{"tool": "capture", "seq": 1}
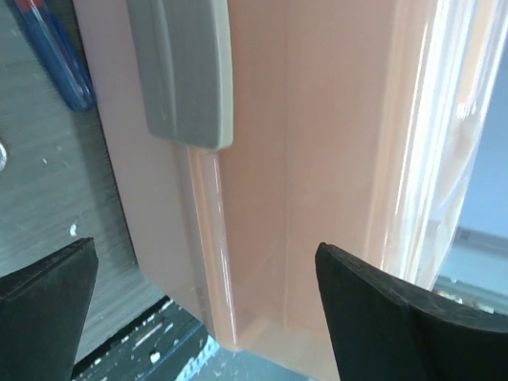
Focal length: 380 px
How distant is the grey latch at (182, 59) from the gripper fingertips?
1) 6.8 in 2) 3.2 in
2
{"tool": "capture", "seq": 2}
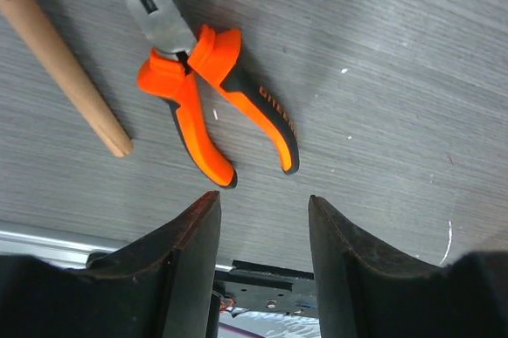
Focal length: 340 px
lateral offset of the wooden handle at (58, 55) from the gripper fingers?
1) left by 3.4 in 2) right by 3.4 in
1
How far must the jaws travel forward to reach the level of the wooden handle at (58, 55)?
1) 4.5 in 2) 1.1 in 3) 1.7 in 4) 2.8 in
3
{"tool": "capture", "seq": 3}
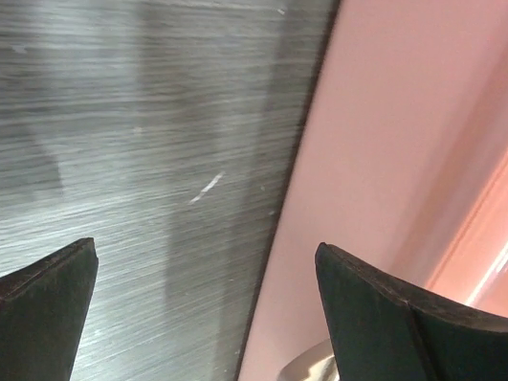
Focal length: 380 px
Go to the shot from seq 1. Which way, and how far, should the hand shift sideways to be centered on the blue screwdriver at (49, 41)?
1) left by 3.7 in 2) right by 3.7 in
1
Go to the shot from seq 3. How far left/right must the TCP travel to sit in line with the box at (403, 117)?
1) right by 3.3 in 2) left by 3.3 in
1
